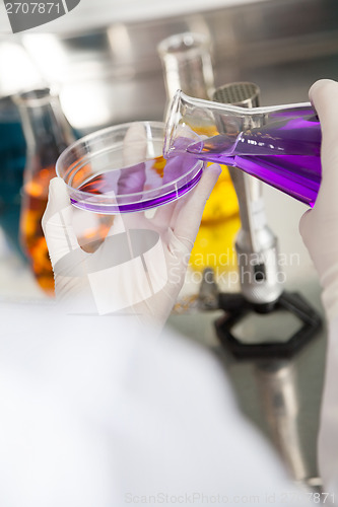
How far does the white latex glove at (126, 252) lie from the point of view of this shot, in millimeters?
536
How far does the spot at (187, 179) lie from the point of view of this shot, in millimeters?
490
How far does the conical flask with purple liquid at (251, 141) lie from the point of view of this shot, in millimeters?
473
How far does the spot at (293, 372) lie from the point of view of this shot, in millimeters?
547
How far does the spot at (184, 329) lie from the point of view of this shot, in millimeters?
585
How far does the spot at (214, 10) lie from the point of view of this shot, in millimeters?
718
